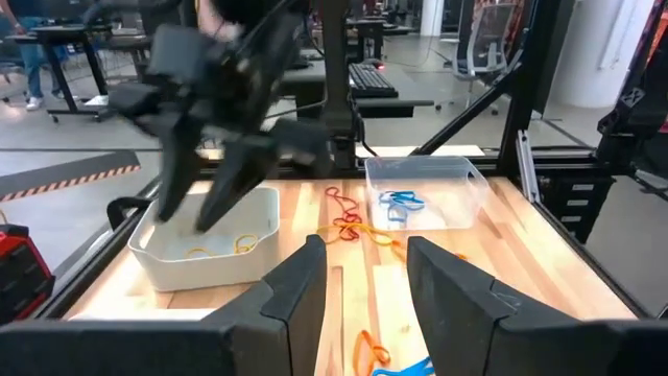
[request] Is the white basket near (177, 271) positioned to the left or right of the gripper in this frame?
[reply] left
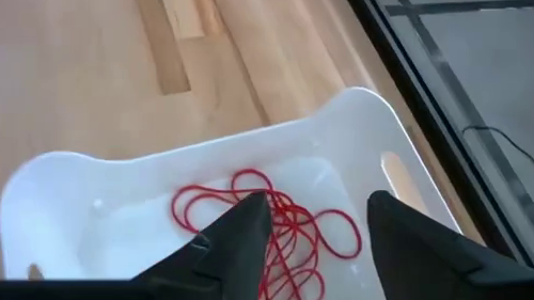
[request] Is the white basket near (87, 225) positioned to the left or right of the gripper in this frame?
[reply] left
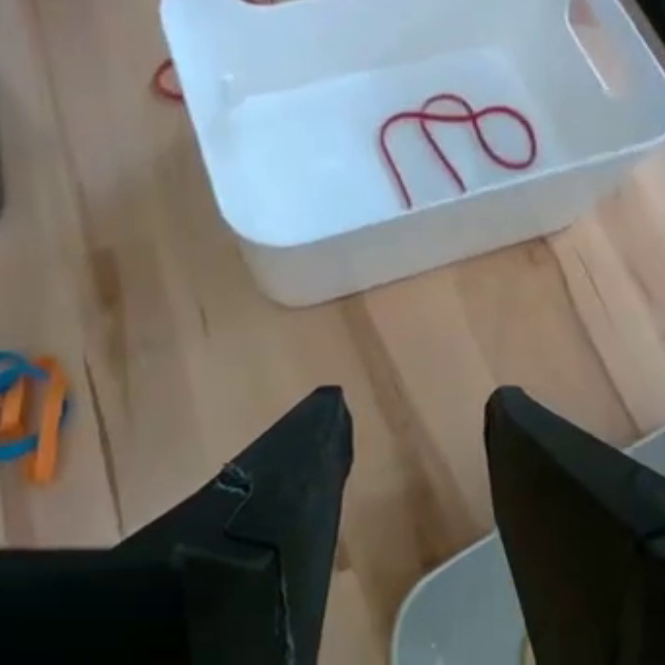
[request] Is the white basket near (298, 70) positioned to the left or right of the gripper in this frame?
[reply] left
